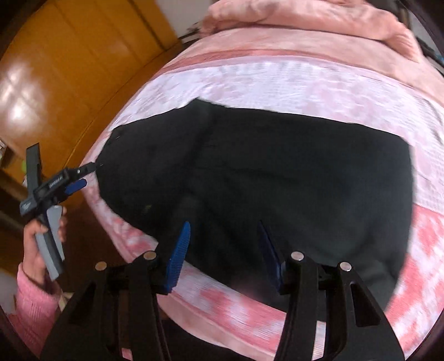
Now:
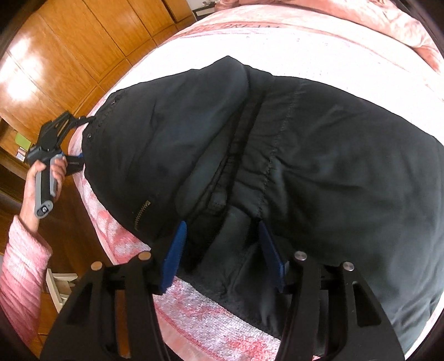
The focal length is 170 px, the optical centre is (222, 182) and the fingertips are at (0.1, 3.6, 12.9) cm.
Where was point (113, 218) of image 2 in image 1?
[126, 221]
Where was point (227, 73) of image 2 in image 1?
[197, 112]
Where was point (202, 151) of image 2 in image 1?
[187, 169]
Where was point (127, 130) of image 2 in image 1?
[130, 158]
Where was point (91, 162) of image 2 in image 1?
[103, 184]
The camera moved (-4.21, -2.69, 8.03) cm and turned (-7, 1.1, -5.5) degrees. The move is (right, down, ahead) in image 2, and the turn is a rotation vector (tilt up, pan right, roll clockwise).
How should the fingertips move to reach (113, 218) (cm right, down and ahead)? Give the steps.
Match in image 1: (126, 221)
Lens distortion: large, but it has little effect on this depth
Without the rotation = (126, 221) rotated by (7, -1.1, 5.5) degrees = (121, 191)
Parallax in y = 191 - 218 = -27 px
Pixels from centre = 191 - 182 = 9 px
Depth = (focal length * move down - pixels from centre * move ahead) / parallax = (170 * (-2.69) - 9 * 8.03) / (-27) = (-457.3 - 72.27) / (-27) = -529.57 / (-27) = 19.6 cm
Right of the camera ≈ -14.9 cm
Down from the camera ≈ 4.9 cm
From the fingertips = (right, down, depth) - fingertips = (-14.9, 4.9, 19.6) - (0.1, 3.6, 12.9) = (-15.0, 1.3, 6.7) cm
Between the fingers? no
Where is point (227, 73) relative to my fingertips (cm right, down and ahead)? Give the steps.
Match in image 1: (197, 112)
Lens distortion: too large to triangulate
Depth by eye ≈ 18.2 cm
Right of the camera ≈ 0.7 cm
Down from the camera ≈ -13.7 cm
From the fingertips = (right, down, depth) - fingertips = (0.7, -13.7, 18.2) - (0.1, 3.6, 12.9) = (0.6, -17.3, 5.3) cm
Between the fingers? no
